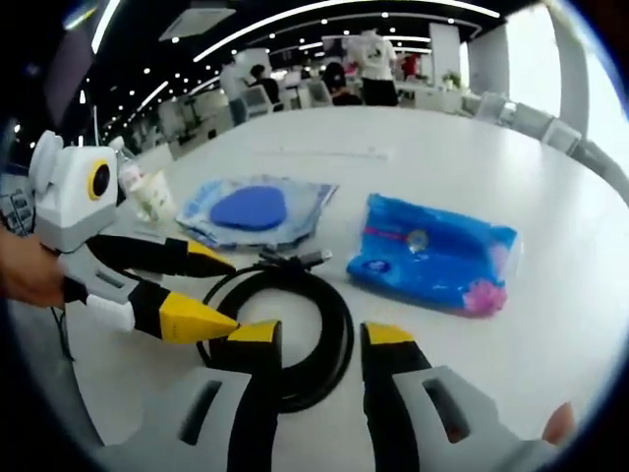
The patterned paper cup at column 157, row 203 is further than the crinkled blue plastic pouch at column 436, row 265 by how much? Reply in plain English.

I'd say 11.1 cm.

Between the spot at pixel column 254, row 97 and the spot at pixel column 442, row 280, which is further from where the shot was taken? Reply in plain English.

The spot at pixel column 254, row 97 lies farther out.

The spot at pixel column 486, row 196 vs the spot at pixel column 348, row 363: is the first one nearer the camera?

No.

